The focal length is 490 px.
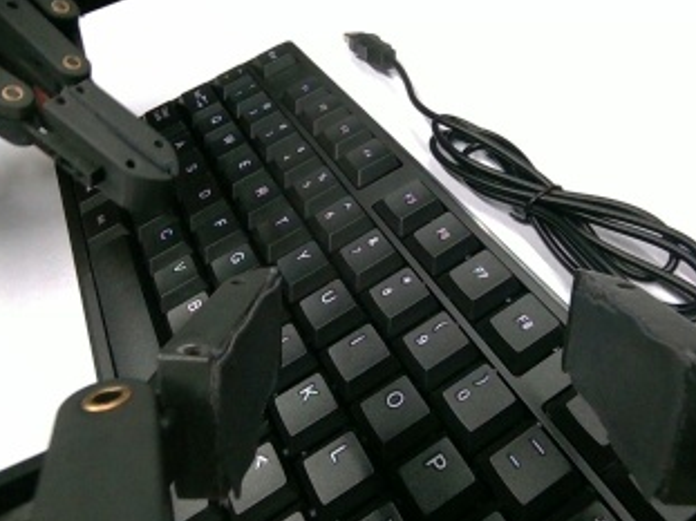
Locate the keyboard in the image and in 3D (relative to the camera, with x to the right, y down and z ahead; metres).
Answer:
[350,253], at (0.001, -0.002, 0.153)

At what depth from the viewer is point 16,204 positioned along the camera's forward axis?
244mm

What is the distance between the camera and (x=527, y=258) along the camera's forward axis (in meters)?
0.162

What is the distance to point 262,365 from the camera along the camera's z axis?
8.5 centimetres

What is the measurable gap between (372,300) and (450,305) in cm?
2.3

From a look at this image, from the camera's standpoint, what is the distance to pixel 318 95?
0.210 metres

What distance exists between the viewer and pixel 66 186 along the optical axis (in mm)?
220

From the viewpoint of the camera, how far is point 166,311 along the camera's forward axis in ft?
0.529

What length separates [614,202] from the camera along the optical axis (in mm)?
153

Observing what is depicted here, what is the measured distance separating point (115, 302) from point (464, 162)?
0.134 meters

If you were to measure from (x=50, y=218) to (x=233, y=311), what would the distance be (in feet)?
0.641

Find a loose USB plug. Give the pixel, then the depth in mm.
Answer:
(368,43), 245 mm

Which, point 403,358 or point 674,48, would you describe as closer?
point 403,358

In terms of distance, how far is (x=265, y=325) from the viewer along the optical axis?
8.7 centimetres

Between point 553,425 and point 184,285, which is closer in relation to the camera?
point 553,425

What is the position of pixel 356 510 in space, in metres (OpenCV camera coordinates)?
(0.002, 0.058, 0.111)

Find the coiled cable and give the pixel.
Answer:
(562, 220)

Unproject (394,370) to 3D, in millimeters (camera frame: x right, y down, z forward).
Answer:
(13, 30, 130)

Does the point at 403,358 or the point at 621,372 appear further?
the point at 403,358

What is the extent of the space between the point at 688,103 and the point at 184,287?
20.4 cm
